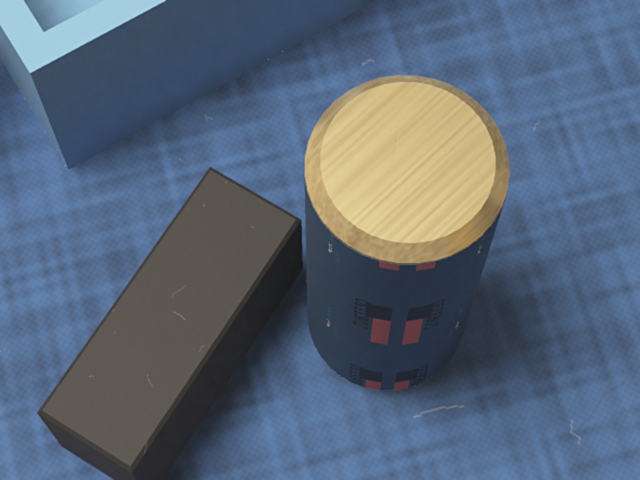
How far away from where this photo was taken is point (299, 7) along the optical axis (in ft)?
1.701

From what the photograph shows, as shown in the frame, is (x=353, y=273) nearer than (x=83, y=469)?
Yes

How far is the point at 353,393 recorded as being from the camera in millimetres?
496

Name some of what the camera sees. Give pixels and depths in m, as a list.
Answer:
- block (176, 332): 0.453 m

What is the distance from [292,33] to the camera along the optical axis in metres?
0.533

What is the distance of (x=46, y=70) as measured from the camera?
18.04 inches

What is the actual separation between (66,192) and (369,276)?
0.555 feet

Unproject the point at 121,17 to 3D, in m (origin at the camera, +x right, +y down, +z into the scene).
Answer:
(-0.062, -0.069, 0.461)

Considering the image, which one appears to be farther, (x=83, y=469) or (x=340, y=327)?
(x=83, y=469)

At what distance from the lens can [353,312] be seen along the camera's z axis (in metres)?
0.423

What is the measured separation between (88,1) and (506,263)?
180 millimetres

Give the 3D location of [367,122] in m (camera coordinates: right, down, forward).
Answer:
(0.012, -0.030, 0.383)

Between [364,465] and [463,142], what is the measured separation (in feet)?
0.482

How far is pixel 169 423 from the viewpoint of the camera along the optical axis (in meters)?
0.449

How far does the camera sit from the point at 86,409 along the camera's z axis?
444 mm

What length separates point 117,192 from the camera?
20.52 inches

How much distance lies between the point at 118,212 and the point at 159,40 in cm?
6.9

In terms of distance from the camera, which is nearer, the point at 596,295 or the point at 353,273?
the point at 353,273
